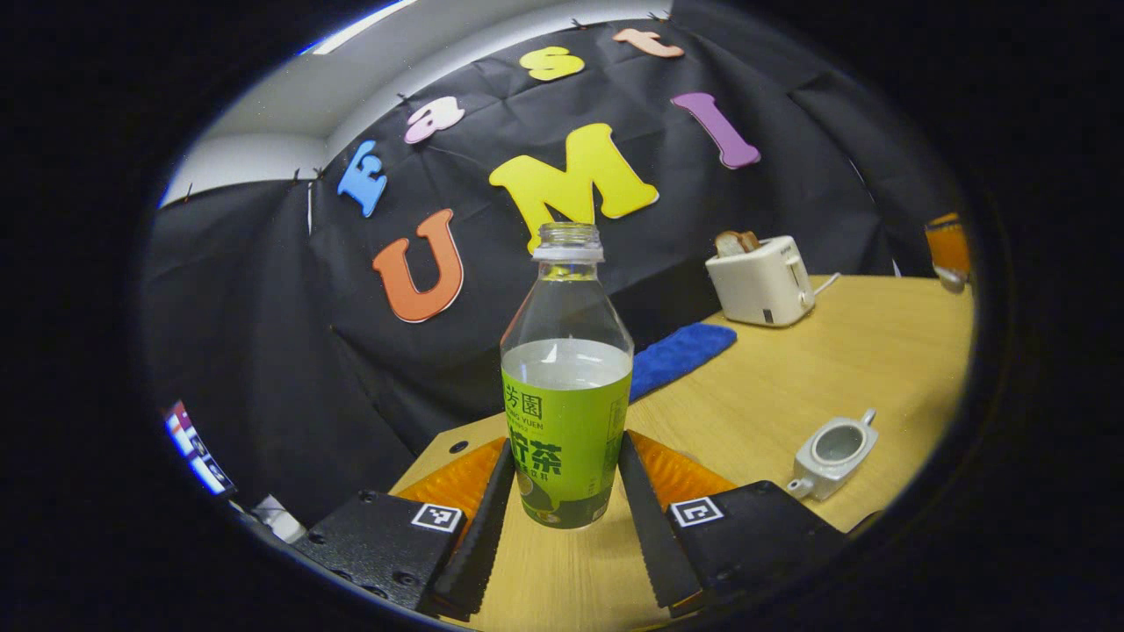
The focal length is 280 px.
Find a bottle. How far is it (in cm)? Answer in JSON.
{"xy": [567, 341], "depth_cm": 10.5}
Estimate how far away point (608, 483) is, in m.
0.123
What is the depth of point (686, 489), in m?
0.080
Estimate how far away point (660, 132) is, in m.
0.510
